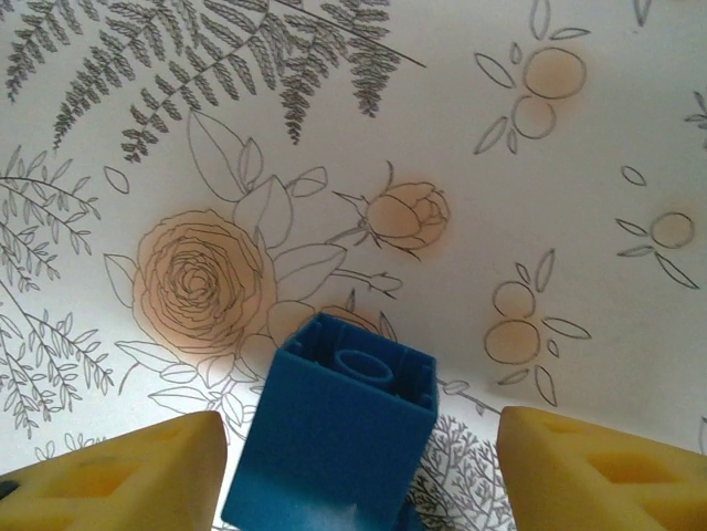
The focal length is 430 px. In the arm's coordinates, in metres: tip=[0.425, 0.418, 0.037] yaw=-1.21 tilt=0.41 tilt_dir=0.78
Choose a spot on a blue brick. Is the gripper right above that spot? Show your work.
Blue brick: pixel (337, 425)
Spot straight below the gripper: (362, 429)
Error right in the picture ≈ -0.002 m
Error up in the picture ≈ 0.008 m
Picture right, in the arm's axes = (cos(yaw), sin(yaw)) = (cos(-1.21), sin(-1.21)) = (0.353, -0.936)
Picture up, in the arm's axes = (-sin(yaw), cos(yaw)) = (0.936, 0.353)
Move = error right × picture right + error up × picture up = -0.002 × (0.353, -0.936) + 0.008 × (0.936, 0.353) = (0.007, 0.005) m
New position = tip + move = (0.425, 0.418) + (0.007, 0.005) = (0.432, 0.423) m
Length of the move = √(0.007² + 0.005²) = 0.009 m
Lined up (within 0.02 m)? 0.009 < 0.02, so yes
